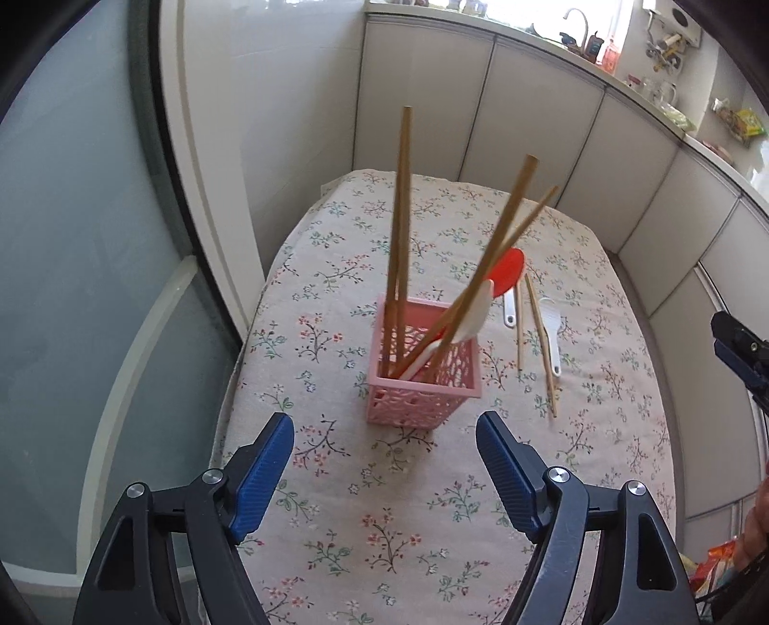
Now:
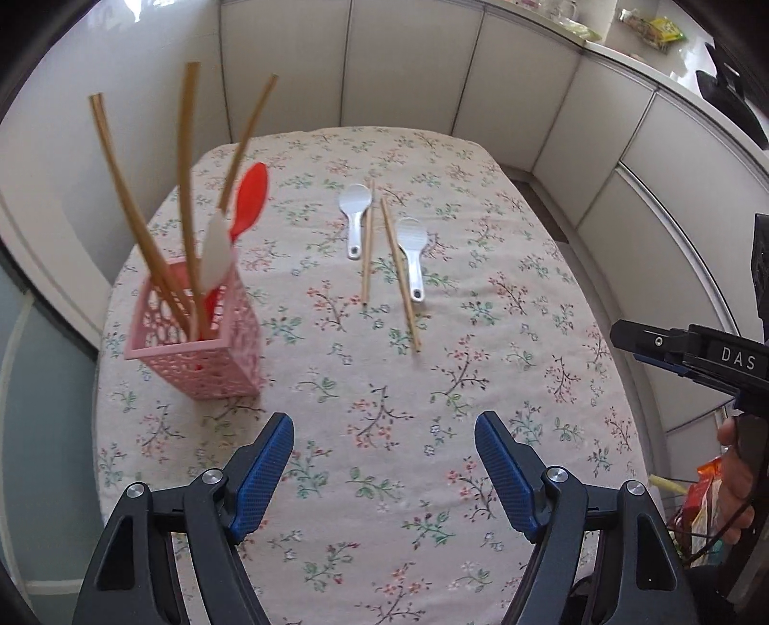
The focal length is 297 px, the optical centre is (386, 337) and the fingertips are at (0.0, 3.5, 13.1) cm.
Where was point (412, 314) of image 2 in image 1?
[552, 386]
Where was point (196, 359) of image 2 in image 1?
[423, 397]
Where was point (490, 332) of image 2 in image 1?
[598, 410]
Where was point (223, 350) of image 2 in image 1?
[464, 397]
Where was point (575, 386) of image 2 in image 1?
[643, 462]
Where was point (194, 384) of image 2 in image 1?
[395, 413]
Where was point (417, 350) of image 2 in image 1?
[554, 416]
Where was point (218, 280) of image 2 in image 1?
[470, 333]
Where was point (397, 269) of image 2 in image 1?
[541, 344]
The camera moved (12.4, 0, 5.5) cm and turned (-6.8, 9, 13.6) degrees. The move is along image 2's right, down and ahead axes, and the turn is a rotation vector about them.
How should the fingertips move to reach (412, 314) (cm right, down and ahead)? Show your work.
In image 1: (552, 386)
Lens distortion: too large to triangulate
Depth ≈ 28.6 cm
Right of the camera = (x - centre x) * depth / focal length = (412 - 386) * 28.6 / 297 = 2.5 cm
Down from the camera = (y - centre y) * depth / focal length = (314 - 337) * 28.6 / 297 = -2.2 cm
Offset = (right, down, depth) - fingertips = (2.5, -2.2, 28.6) - (0.0, 3.5, 13.1) = (2.5, -5.7, 15.5) cm
Between the fingers? no
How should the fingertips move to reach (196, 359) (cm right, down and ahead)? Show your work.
In image 1: (423, 397)
Lens distortion: too large to triangulate
Depth ≈ 15.5 cm
Right of the camera ≈ -11.7 cm
Down from the camera ≈ 1.3 cm
Offset = (right, down, depth) - fingertips = (-11.7, 1.3, 15.5) - (0.0, 3.5, 13.1) = (-11.7, -2.2, 2.4) cm
Between the fingers? no
